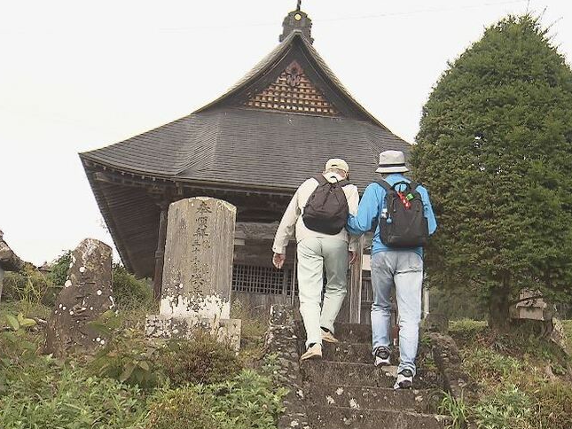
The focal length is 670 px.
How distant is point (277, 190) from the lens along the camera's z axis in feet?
38.5

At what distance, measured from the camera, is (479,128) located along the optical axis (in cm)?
703

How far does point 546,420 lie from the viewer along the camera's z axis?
534 centimetres

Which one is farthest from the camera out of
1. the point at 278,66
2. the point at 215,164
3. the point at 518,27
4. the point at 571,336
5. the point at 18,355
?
the point at 571,336

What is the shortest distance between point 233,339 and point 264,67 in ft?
30.3

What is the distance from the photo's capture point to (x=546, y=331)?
277 inches

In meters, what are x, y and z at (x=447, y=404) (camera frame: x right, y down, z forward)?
(1.31, 1.55, 5.50)

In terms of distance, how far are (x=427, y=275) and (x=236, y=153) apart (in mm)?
6420

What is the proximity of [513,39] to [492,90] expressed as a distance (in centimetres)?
83

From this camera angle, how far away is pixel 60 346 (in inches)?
286

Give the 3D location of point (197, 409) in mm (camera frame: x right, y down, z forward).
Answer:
(-587, 1294, 4450)

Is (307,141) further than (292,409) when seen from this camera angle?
Yes

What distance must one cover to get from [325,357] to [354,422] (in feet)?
3.73

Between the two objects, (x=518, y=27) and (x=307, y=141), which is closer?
(x=518, y=27)

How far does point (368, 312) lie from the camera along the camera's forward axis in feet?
41.6

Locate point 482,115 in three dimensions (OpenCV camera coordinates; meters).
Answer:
(2.05, -1.03, 7.07)

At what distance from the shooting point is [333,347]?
6474 millimetres

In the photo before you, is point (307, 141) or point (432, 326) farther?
point (307, 141)

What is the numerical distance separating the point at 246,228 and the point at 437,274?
5.42 metres

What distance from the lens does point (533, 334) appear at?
7026 mm

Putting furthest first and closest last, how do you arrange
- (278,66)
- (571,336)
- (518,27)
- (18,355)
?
(571,336), (278,66), (518,27), (18,355)

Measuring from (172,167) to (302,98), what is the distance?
15.8ft

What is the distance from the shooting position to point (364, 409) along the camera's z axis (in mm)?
5358
